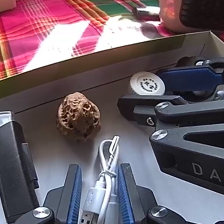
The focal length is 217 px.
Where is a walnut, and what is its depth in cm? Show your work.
Position in the image: (78, 121)
Opposite edges: (75, 139), (84, 94)
Span in pixels = sqrt((84 - 75)**2 + (139 - 94)**2) = 46 px
Real span ~ 2.7 cm
Depth = focal length * real span / span in pixels = 217 * 2.7 / 46 = 12.7 cm
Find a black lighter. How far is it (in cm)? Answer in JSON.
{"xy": [11, 165], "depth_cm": 10.2}
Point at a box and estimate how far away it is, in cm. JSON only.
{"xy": [42, 73], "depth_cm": 13.6}
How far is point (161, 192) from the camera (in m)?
0.124
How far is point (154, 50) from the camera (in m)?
0.165
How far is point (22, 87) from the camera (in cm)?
13.6
